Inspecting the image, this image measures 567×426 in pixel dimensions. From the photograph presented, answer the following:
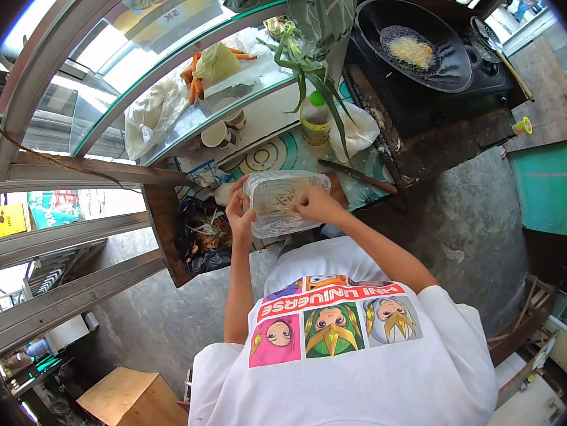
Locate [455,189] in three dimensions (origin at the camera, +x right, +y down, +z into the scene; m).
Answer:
(1.262, -0.184, 1.228)

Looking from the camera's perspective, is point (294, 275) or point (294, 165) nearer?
point (294, 275)

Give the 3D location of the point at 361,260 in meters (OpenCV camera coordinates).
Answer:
(0.163, 0.099, 0.430)

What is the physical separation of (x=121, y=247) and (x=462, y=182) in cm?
288.2

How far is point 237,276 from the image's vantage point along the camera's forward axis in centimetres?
42.7

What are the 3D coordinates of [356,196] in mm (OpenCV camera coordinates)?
(207, -46, 596)

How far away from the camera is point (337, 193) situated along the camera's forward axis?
592 millimetres

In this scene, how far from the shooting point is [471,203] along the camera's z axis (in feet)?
3.979

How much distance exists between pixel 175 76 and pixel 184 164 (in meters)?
0.277

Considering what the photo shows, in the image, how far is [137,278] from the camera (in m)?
0.389

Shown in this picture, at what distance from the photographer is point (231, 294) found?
414mm

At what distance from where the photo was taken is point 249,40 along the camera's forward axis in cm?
39.4

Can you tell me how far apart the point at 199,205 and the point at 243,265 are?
23.6cm

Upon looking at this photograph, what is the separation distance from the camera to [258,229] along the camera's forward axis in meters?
0.495

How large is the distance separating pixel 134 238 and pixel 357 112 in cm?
187.3

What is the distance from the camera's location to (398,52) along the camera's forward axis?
424mm

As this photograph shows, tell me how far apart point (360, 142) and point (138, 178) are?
0.518 m

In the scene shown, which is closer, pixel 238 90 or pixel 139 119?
pixel 139 119

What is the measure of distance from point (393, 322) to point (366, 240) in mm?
174

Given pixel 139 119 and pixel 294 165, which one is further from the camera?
pixel 294 165

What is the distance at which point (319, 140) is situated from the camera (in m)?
0.558
